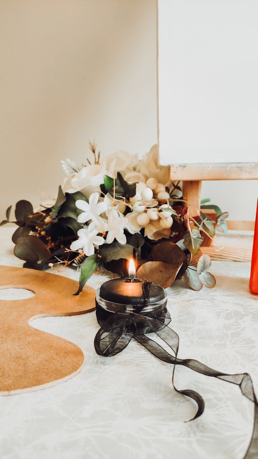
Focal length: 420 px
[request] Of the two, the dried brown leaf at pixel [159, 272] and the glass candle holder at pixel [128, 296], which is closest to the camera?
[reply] the glass candle holder
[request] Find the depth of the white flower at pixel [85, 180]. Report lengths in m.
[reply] 0.505 m
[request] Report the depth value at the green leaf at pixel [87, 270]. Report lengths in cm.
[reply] 43.2 cm
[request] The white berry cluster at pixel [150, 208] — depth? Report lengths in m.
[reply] 0.469 m
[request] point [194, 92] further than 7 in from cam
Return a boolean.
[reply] true
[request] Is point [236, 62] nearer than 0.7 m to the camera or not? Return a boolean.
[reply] true
